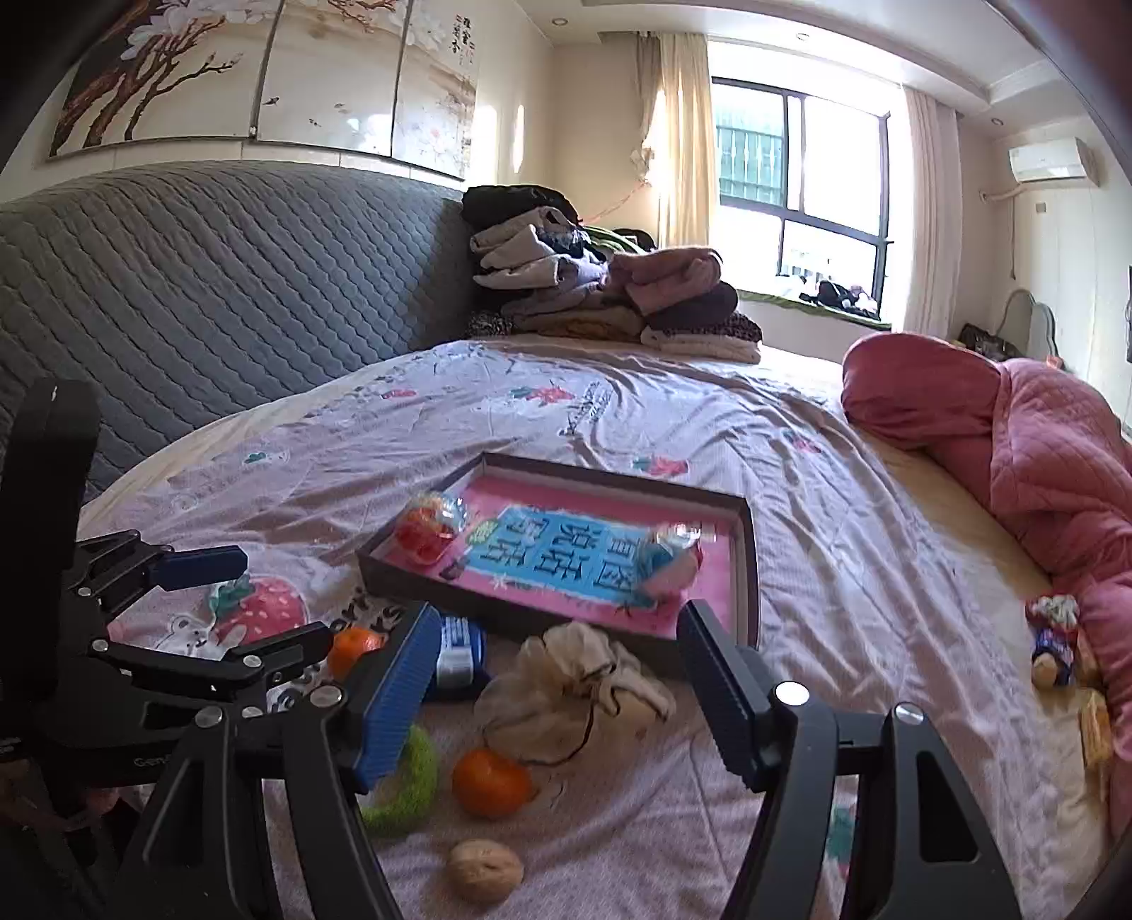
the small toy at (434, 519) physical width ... 4.8 centimetres.
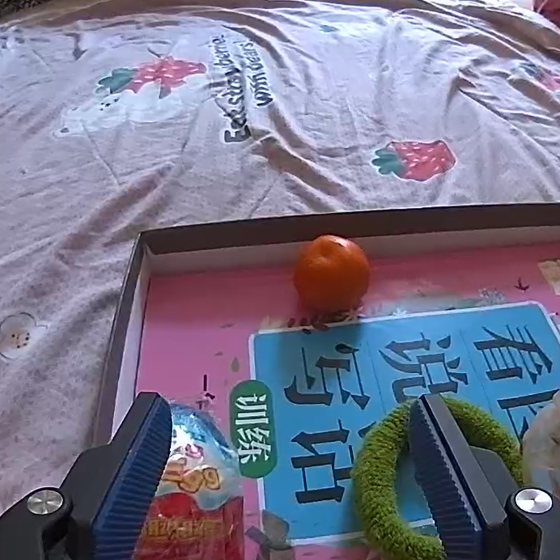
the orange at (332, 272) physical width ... 3.9 centimetres.
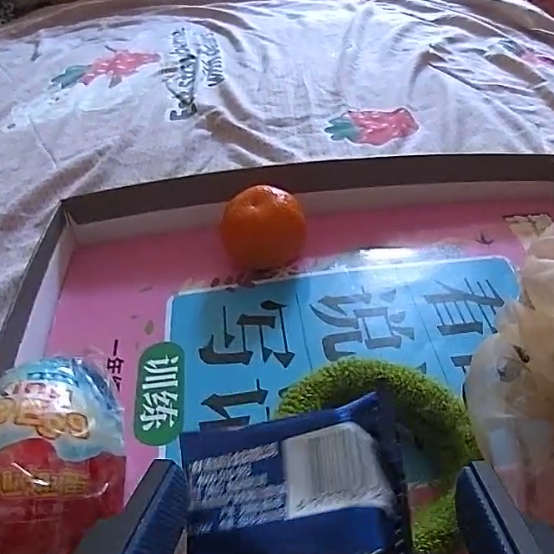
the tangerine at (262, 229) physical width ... 4.0 centimetres.
